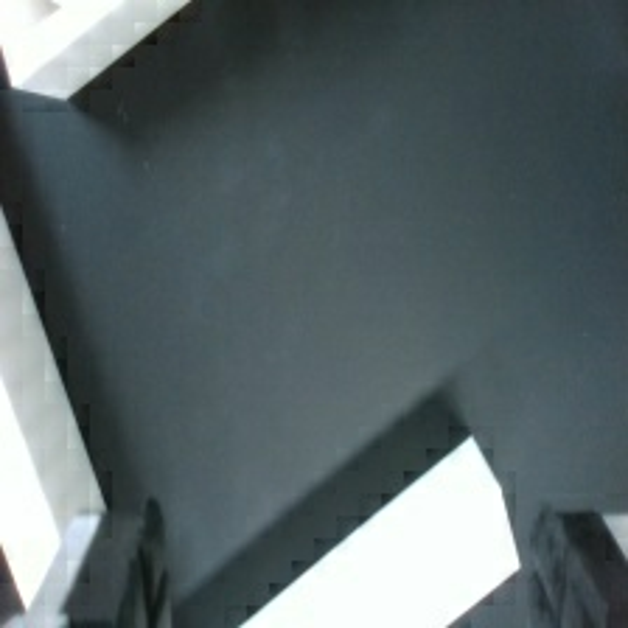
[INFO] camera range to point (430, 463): 0.193 meters
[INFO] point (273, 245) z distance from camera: 0.182 meters
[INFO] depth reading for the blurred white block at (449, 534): 0.169 meters
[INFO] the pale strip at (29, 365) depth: 0.170 meters
